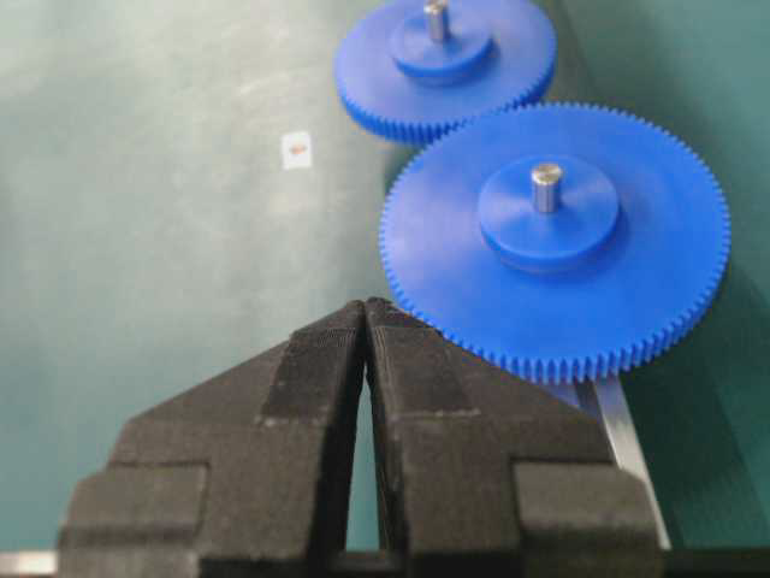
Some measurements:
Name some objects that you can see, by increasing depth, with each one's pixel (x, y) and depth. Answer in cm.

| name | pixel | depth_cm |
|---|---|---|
| metal peg | [546, 177] | 31.7 |
| blue plastic gear | [637, 249] | 32.4 |
| blue plastic gear | [400, 84] | 40.8 |

